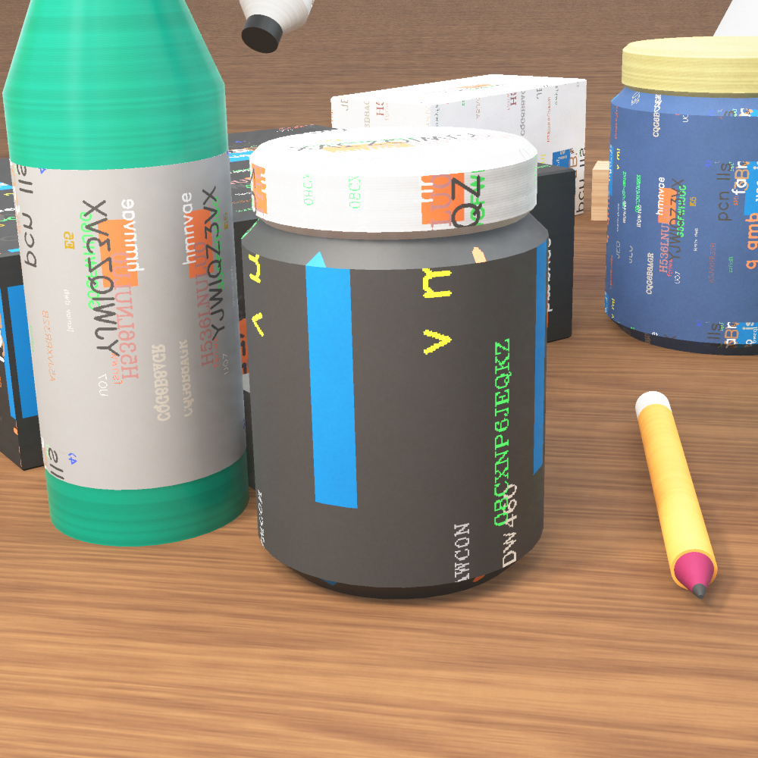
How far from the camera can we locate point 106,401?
303mm

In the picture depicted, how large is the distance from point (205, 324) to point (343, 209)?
6.4 centimetres

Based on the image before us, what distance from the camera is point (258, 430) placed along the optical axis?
0.950ft

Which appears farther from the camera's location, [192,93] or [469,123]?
[469,123]

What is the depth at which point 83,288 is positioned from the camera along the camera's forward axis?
295mm

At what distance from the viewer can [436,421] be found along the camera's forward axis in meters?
0.267

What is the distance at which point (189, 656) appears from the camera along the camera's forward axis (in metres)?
0.265

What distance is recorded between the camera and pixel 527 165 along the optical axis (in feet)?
0.884

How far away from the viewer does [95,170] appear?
28.6cm

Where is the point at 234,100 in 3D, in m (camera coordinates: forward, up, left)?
(1.277, 0.275, 0.143)

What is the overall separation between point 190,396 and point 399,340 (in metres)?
0.069

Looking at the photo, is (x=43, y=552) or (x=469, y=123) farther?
(x=469, y=123)

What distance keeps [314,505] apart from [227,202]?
8.0 centimetres

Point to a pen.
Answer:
[675, 496]

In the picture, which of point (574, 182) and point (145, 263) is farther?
point (574, 182)

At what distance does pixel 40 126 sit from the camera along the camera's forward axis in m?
0.286

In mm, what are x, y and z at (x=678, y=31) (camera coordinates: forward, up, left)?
(2128, 572, -492)

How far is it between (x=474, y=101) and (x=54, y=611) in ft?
1.257
